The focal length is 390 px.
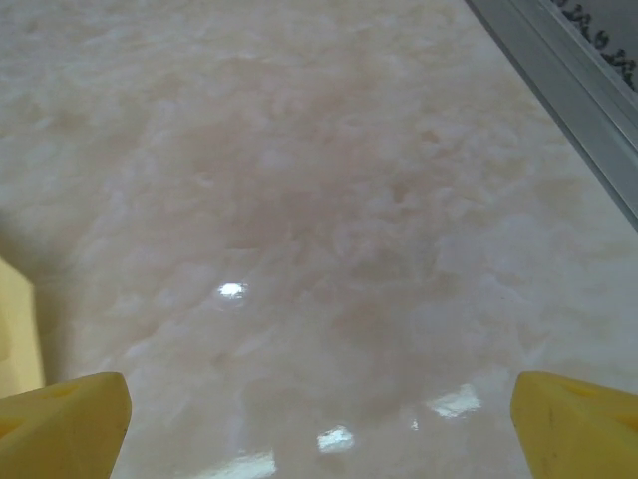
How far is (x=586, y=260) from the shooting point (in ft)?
0.736

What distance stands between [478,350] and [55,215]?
0.292 meters

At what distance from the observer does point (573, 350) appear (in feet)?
0.675

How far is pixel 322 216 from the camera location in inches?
10.00

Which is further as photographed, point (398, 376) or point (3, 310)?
point (3, 310)

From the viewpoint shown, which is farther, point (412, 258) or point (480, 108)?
point (480, 108)

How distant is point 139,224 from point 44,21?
263 millimetres

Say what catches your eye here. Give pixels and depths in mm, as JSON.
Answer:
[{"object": "paper plane", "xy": [15, 330], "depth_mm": 242}]

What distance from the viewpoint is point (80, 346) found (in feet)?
0.771

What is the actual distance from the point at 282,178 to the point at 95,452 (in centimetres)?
20.9

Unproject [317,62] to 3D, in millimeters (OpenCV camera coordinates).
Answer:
(-1, -144, 311)

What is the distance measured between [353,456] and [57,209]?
258 mm

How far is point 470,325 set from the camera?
0.217 m

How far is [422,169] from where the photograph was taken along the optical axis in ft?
0.855

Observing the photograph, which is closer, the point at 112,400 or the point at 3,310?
the point at 112,400

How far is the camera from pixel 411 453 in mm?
195

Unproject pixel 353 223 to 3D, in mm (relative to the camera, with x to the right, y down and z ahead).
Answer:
(22, -13, 250)

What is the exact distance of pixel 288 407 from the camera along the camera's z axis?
20.9 cm
